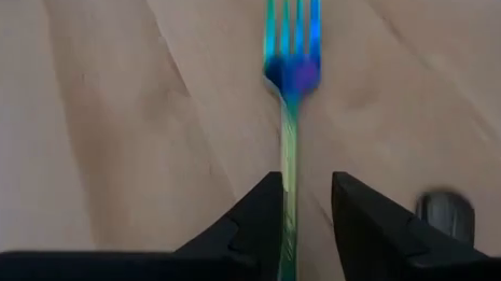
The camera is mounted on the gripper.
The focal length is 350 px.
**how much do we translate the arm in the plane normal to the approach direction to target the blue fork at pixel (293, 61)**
Move 0.2 inches left and 1.3 inches up to align with the blue fork at pixel (293, 61).

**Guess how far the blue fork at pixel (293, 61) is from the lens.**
The depth is 5.5 inches.

